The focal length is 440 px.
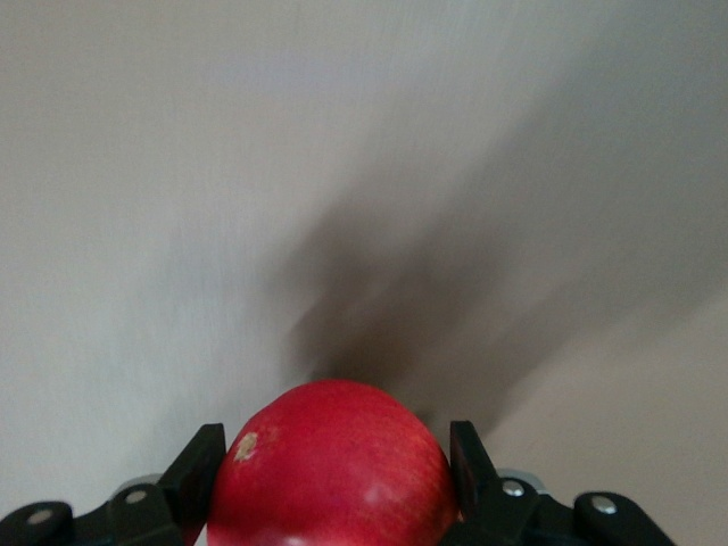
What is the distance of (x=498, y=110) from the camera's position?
0.144m

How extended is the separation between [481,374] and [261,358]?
0.286ft

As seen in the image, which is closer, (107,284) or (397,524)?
(397,524)

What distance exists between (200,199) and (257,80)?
47mm

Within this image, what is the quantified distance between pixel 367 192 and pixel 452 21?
6.0cm

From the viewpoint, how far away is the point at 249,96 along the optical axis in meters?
0.149

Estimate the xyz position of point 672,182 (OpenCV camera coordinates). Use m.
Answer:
(0.102, -0.031, 0.145)

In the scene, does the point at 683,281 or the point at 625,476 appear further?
the point at 625,476

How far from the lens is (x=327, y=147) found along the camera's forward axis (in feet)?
0.499

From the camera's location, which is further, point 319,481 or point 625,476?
point 625,476

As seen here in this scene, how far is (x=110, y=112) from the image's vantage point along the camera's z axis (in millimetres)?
155

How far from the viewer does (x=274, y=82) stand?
5.80 inches

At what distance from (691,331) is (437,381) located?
9.5 centimetres

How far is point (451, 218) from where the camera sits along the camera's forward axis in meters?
0.156

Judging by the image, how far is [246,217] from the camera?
0.530 ft

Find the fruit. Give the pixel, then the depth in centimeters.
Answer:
(336, 478), 11.3 centimeters

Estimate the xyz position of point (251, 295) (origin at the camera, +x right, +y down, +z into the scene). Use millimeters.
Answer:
(-44, 8, 169)

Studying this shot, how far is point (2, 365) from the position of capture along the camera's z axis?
189mm
